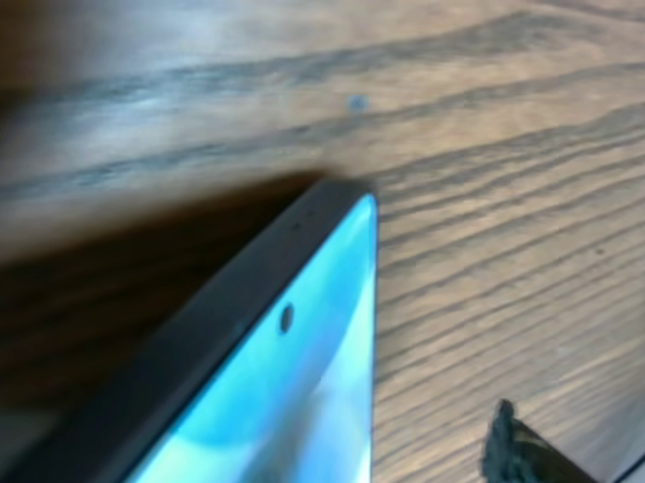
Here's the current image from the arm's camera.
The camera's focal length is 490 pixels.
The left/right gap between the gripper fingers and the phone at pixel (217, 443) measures 1.6 cm to the left.
